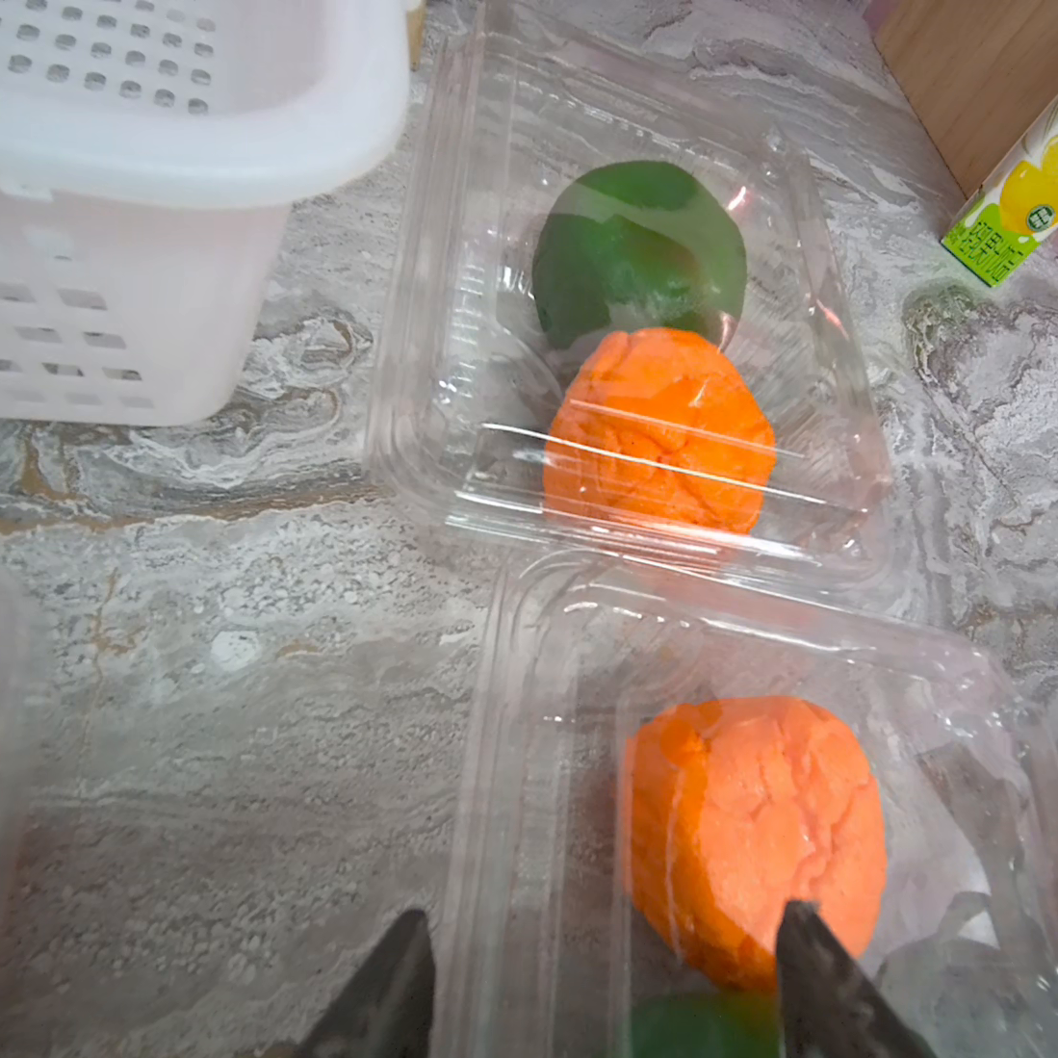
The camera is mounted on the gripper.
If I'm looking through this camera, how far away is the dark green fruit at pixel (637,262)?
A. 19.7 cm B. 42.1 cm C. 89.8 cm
A. 19.7 cm
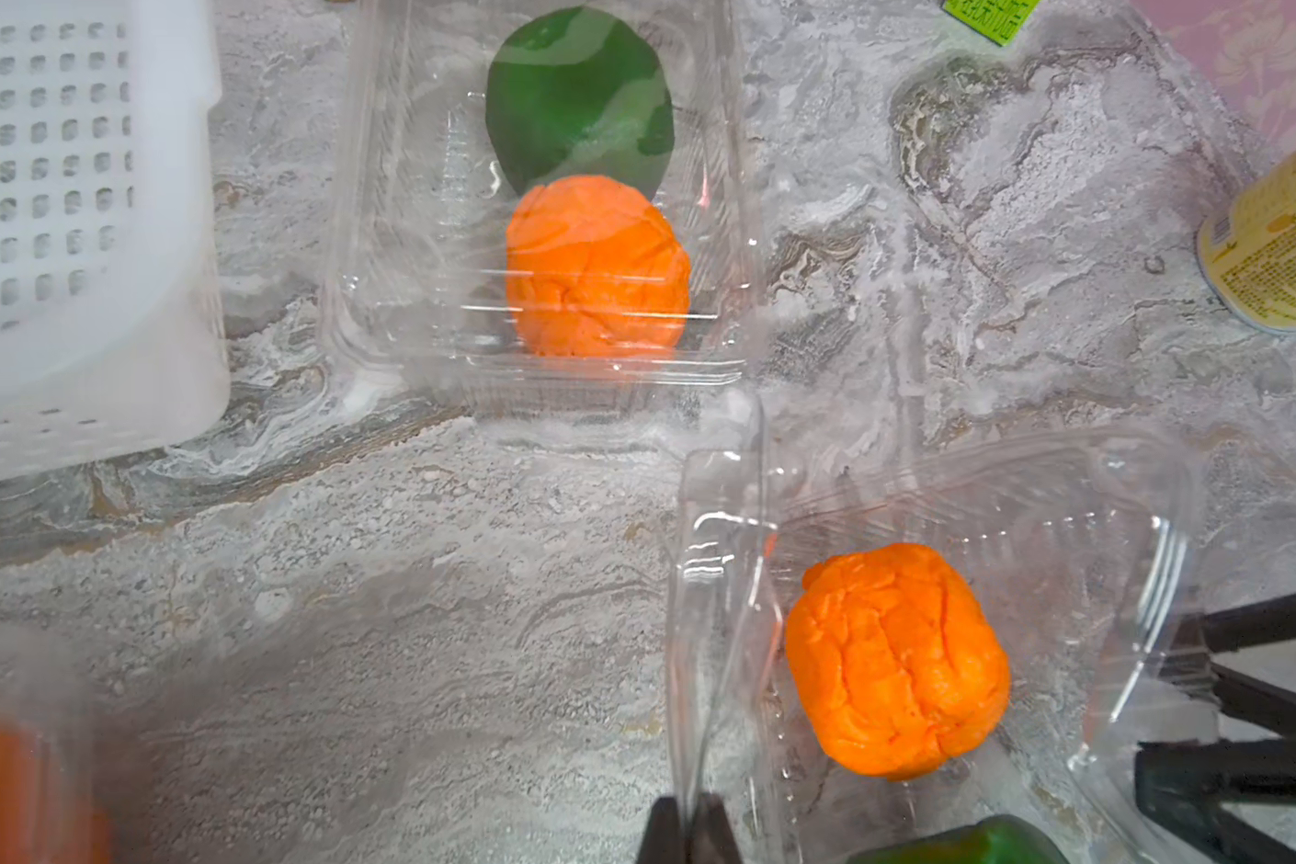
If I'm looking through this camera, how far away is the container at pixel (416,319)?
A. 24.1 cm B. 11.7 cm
A. 24.1 cm
